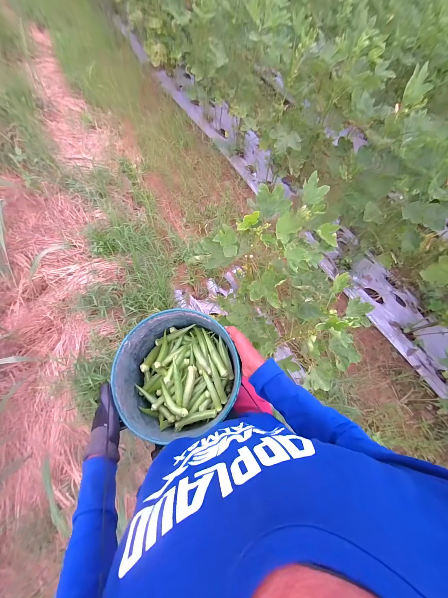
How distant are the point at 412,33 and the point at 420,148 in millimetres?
1277

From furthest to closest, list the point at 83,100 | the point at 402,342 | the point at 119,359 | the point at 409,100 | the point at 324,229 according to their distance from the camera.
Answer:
the point at 83,100 → the point at 402,342 → the point at 409,100 → the point at 324,229 → the point at 119,359

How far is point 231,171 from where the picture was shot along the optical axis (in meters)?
2.01

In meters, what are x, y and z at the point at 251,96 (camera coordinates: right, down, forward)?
(0.197, -1.454, 1.681)

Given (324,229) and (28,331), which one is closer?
(324,229)

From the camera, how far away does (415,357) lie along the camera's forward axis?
1.52 meters

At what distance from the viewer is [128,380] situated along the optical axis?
1.939ft

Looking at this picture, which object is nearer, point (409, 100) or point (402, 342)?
point (409, 100)

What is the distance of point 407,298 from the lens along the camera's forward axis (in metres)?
1.63

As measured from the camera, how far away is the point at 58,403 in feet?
4.16

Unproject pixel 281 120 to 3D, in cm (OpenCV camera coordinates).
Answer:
(36.9, -113.7, 148.7)

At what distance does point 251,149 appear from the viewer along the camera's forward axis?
220.9 centimetres

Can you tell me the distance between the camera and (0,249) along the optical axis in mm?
1420

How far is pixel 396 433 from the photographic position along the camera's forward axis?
1.37 metres

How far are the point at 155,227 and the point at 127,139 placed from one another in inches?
37.82

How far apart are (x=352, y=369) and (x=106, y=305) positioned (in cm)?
159.9

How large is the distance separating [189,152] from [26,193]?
133.6 cm

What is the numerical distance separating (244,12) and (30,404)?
2893mm

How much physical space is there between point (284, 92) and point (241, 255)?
3.868ft

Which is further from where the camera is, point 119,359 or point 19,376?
point 19,376

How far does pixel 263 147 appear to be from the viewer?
6.045 feet

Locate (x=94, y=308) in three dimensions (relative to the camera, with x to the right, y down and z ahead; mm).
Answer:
(-702, 53, 1267)

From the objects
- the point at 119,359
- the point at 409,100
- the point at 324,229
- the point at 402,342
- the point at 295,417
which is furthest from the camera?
the point at 402,342
